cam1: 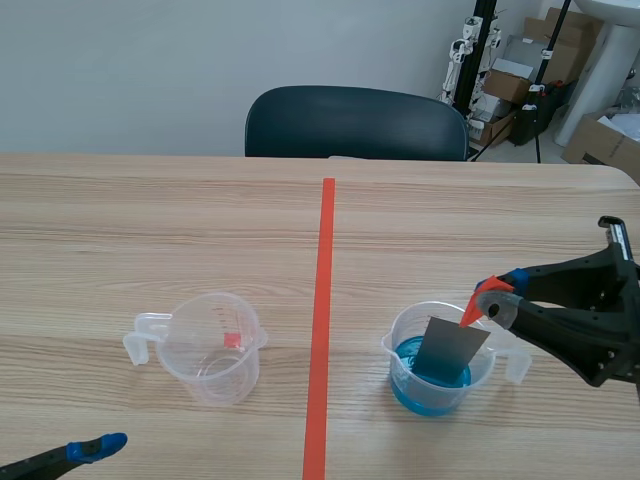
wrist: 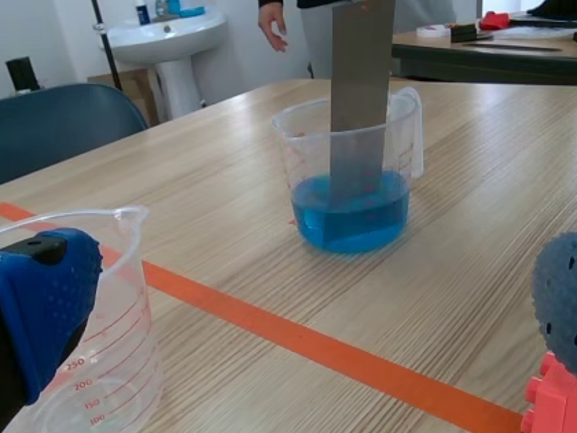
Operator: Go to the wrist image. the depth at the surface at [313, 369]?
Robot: about 0.260 meters
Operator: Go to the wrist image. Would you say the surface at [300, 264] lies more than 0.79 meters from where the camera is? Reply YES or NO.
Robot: NO
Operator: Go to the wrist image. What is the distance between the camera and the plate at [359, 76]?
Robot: about 0.351 meters
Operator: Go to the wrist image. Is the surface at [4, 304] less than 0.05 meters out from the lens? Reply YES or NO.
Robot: NO
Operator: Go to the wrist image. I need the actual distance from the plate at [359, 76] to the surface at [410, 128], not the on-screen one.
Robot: about 0.047 meters
